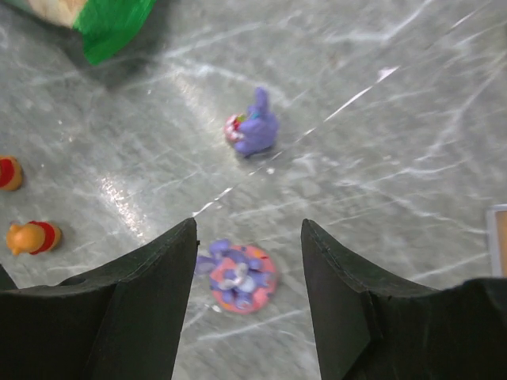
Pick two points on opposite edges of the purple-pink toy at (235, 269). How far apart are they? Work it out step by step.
True span ≈ 7.2 cm
Edges: (215, 242), (263, 305)
Span in pixels = √((263 − 215)² + (305 − 242)²) = 79 px
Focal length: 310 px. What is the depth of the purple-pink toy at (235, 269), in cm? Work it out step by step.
Distance from the camera = focal length × true span / span in pixels = 310 × 7.2 / 79 = 28.3 cm
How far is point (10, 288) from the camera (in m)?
0.285
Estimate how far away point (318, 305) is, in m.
0.102
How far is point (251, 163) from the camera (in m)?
0.309
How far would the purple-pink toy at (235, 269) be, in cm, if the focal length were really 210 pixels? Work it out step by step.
Distance from the camera = focal length × true span / span in pixels = 210 × 7.2 / 79 = 19.1 cm
